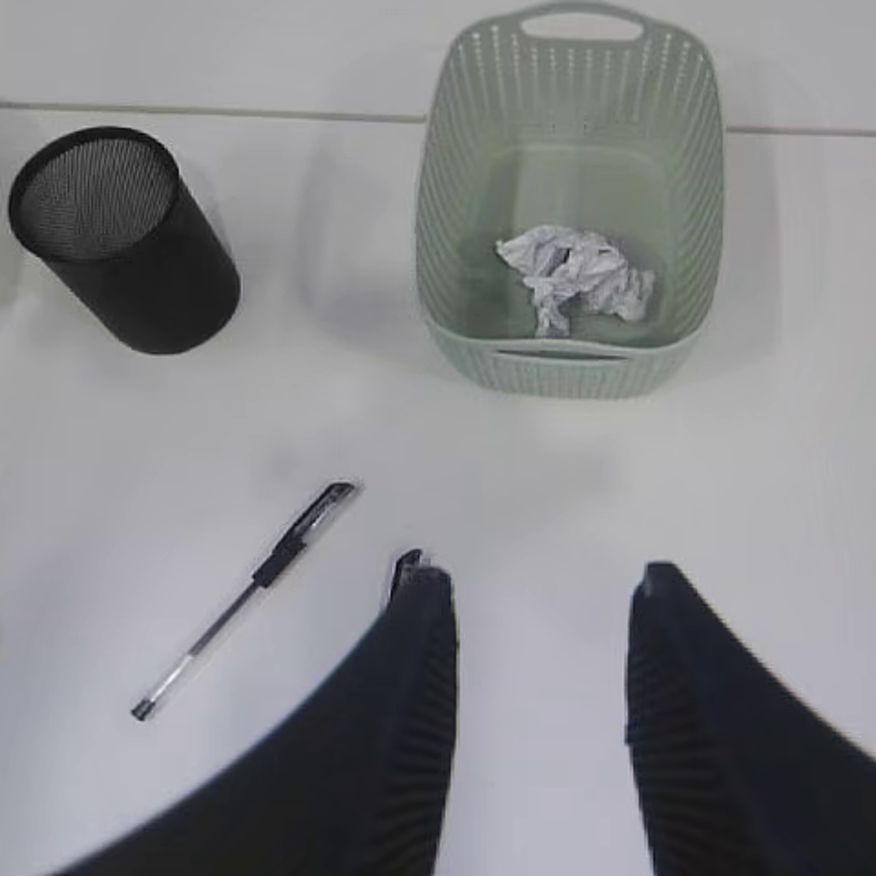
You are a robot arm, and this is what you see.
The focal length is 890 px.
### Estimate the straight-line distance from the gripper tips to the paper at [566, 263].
Something like 38.5 cm.

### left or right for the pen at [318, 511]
For the pen at [318, 511], it's left.

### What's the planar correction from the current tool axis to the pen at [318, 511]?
It's 10.9 cm left and 17.4 cm down.

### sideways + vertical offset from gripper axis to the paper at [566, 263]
Shift 2.4 cm right and 6.0 cm down.

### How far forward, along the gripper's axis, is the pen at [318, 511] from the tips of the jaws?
31.0 cm ahead.

